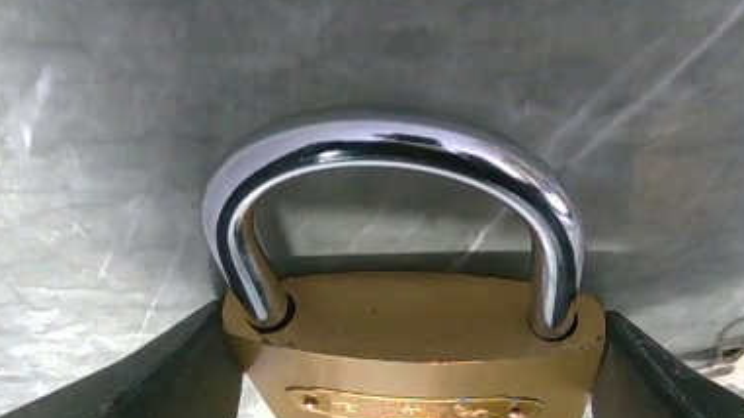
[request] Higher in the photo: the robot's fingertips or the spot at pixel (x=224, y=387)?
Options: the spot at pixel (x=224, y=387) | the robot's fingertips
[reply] the robot's fingertips
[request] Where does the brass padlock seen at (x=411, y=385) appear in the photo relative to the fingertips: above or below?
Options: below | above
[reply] below
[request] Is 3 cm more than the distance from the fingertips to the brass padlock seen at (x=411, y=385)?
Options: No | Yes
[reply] Yes
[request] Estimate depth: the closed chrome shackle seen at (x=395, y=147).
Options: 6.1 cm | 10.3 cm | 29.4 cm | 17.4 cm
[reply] 10.3 cm
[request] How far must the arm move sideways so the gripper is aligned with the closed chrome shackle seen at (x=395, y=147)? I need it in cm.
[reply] Left 0.2 cm
